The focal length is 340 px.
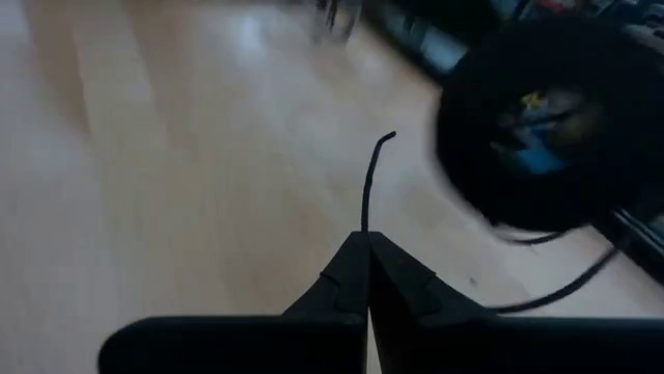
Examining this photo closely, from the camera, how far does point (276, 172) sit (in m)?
0.225

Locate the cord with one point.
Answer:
(369, 177)

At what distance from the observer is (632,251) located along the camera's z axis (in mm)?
280

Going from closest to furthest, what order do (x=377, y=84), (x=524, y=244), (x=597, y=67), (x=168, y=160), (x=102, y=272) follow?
(x=597, y=67), (x=102, y=272), (x=168, y=160), (x=524, y=244), (x=377, y=84)

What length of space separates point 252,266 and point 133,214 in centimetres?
6.8

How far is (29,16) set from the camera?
266 mm

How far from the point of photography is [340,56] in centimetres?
37.8

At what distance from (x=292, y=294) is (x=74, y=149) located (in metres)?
0.151

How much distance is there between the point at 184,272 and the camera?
16.2 cm

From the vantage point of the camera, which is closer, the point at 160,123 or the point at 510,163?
the point at 510,163

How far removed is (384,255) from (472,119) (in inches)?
2.16

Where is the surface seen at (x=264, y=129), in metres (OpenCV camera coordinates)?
(-0.053, -0.044, 0.253)

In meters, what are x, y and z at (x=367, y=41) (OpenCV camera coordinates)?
(0.044, -0.192, 0.438)

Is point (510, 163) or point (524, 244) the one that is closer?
point (510, 163)

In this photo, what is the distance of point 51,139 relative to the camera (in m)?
0.192

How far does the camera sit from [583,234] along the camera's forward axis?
0.278m

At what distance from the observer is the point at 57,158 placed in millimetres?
185

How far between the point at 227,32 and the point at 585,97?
334 mm
